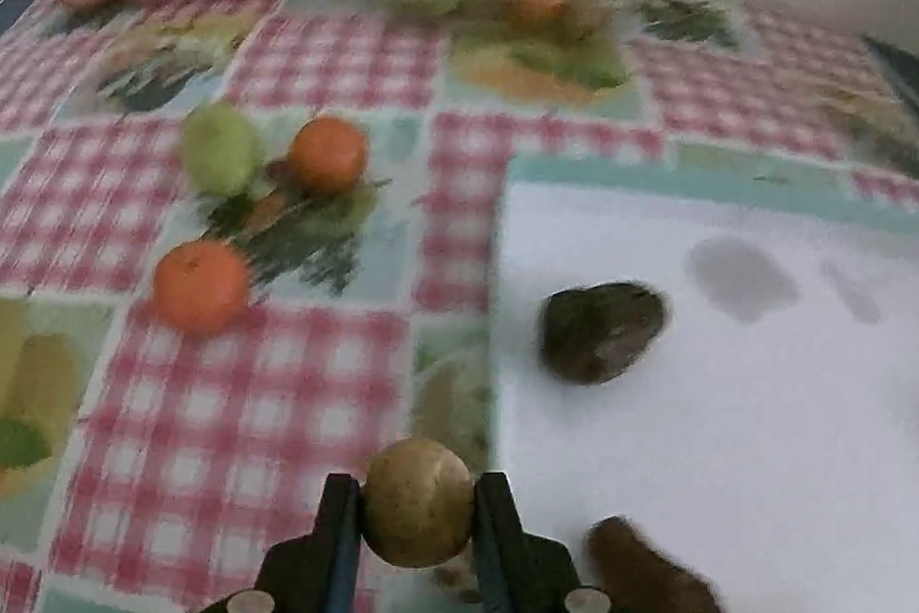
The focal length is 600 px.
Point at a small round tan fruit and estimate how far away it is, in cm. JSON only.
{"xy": [420, 485], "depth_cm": 10.6}
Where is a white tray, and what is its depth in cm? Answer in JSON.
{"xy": [780, 449], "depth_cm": 20.1}
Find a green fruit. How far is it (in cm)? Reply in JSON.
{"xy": [224, 148], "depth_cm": 25.7}
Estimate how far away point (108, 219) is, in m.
0.28
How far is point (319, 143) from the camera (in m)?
0.26
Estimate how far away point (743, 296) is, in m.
0.24
